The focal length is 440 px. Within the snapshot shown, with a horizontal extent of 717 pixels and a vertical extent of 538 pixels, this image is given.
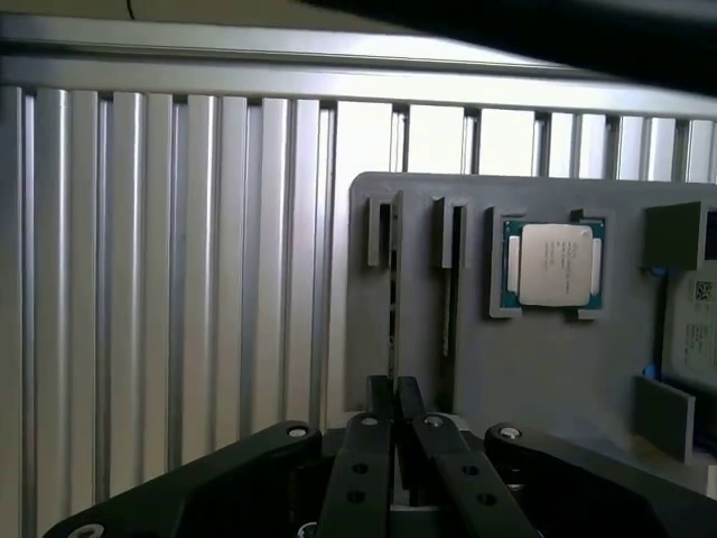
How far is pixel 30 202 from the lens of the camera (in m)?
0.24

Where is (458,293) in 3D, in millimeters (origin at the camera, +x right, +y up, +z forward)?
(48, -9, 211)

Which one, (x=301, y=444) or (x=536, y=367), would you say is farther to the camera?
(x=536, y=367)

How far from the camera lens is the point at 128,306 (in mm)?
241

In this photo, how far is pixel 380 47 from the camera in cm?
23.7

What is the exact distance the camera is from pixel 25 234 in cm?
23.8

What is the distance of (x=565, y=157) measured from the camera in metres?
0.24

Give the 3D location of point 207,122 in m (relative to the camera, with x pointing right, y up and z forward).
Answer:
(-0.082, 0.082, 0.239)

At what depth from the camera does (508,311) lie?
0.23m

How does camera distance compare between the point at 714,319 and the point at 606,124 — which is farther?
the point at 606,124

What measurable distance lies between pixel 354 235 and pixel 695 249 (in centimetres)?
16.3

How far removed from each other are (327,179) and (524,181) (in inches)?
4.20

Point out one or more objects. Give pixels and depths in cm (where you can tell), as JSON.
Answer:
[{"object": "gray holder", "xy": [527, 370], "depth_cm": 24.1}, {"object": "ram", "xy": [393, 303]}]

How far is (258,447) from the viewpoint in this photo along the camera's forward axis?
98 millimetres

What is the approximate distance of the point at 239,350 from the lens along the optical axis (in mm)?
243

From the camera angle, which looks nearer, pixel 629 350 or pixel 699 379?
pixel 699 379

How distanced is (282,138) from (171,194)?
68 mm

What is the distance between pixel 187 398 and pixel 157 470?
0.145 ft
